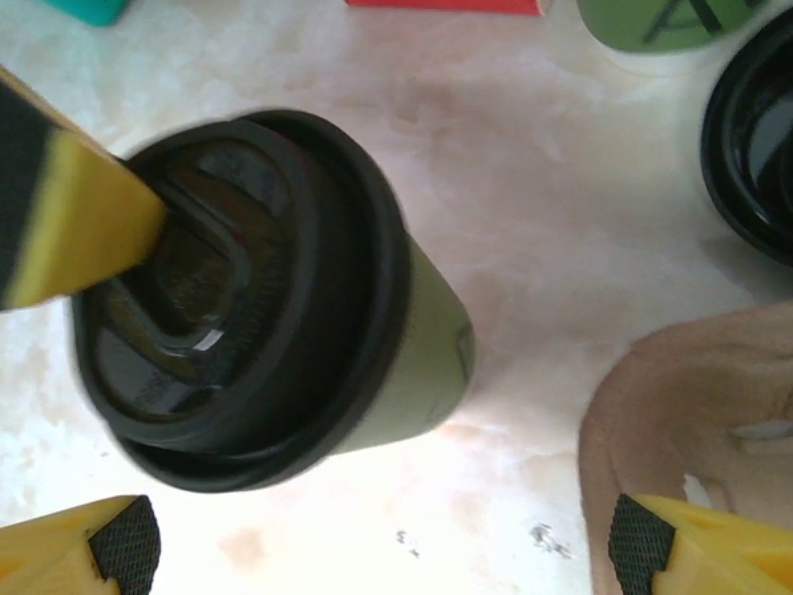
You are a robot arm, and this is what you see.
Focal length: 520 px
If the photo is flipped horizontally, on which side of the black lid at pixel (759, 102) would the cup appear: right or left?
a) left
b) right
b
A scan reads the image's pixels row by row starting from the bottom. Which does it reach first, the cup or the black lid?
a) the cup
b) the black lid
a
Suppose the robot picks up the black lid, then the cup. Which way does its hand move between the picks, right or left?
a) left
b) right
a
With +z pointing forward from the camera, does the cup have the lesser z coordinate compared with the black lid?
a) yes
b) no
a
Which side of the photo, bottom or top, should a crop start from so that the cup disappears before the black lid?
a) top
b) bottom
b
